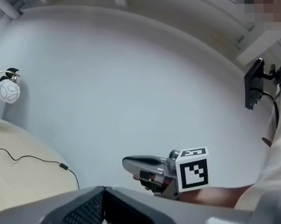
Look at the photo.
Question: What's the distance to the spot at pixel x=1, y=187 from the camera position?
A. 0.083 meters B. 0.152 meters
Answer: B

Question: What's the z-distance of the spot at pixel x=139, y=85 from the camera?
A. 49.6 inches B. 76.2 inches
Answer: A

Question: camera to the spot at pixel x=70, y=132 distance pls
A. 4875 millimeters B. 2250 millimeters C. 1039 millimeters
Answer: C

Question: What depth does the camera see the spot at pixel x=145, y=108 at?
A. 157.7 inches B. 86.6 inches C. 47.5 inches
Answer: C

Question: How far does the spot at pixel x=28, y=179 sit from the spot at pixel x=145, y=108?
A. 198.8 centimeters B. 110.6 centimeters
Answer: B

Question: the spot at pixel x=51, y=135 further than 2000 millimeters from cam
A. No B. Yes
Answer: A

